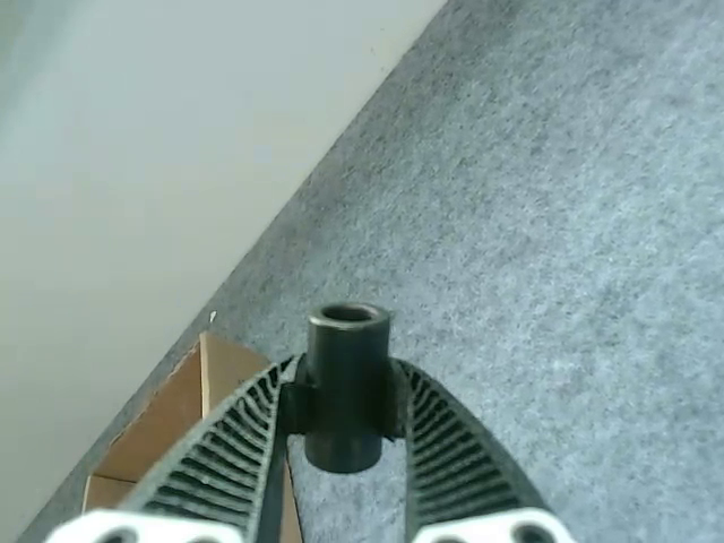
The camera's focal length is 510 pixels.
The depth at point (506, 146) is 27 cm.
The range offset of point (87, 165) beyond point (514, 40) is 8 cm.
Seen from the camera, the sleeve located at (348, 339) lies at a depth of 11 cm.
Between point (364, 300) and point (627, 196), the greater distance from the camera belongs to point (364, 300).
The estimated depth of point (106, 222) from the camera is 42 cm.
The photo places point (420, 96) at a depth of 37 cm.
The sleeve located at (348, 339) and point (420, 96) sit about 29 cm from each other.
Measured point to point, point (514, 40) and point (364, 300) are 18 cm apart.
